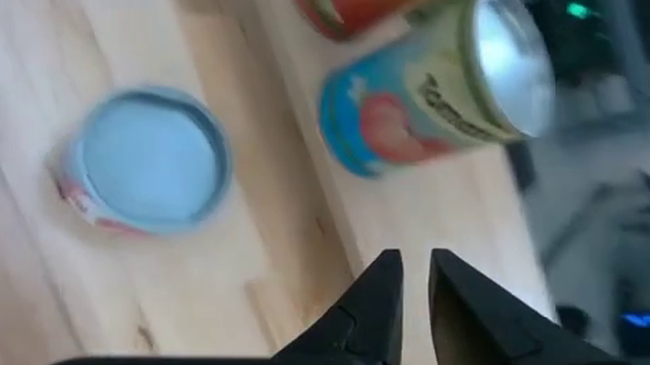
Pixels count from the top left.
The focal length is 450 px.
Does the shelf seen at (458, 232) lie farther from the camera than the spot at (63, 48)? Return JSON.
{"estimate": true}

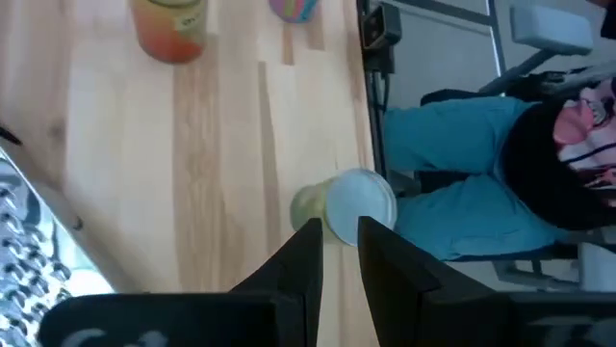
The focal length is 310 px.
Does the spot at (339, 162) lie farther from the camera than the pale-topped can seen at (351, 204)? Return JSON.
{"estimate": true}

